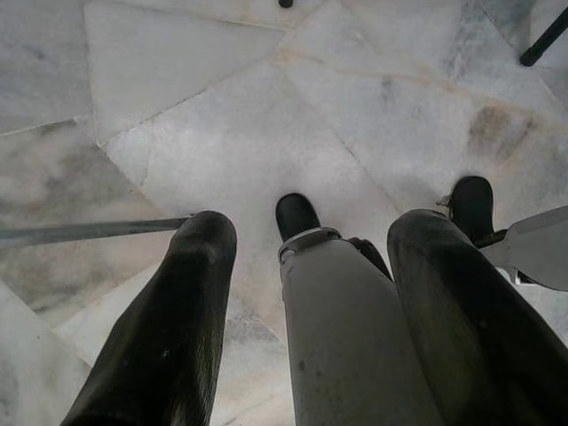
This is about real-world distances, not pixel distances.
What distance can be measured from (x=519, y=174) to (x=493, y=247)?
0.196 metres

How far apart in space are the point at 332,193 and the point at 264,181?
0.119m

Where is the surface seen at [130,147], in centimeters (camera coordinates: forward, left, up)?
(60.4, 26.1, 10.7)

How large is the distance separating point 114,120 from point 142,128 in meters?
0.048

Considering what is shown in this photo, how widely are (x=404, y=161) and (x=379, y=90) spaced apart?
0.414 ft

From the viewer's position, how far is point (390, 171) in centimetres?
61.1

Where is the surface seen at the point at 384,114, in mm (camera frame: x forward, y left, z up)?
(600, -169, 161)

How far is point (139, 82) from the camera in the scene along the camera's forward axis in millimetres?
590

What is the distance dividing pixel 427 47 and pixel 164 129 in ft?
1.501

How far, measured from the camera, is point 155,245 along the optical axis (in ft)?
2.035

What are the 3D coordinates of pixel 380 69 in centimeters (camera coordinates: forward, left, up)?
(59.2, -16.0, 23.4)

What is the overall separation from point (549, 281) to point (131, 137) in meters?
0.621

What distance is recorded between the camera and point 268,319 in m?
0.635

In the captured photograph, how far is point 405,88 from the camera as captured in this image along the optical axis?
0.595 meters

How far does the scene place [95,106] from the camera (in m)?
0.595

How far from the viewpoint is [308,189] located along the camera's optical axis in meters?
0.615

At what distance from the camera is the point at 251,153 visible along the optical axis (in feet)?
1.991

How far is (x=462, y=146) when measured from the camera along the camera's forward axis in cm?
60.5
